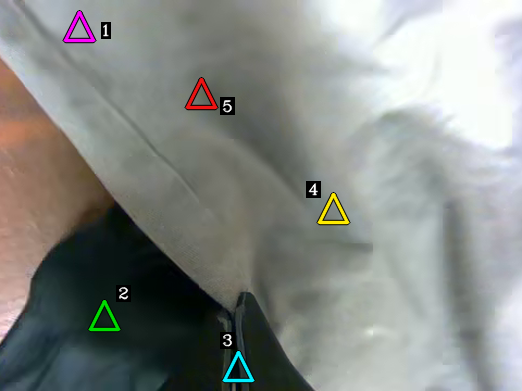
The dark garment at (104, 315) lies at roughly 12 cm from the camera.
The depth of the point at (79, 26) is 12 cm.
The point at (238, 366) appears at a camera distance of 6 cm.
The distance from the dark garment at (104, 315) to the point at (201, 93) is 9 cm.
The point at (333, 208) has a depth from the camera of 15 cm.
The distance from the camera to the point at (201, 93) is 14 cm.
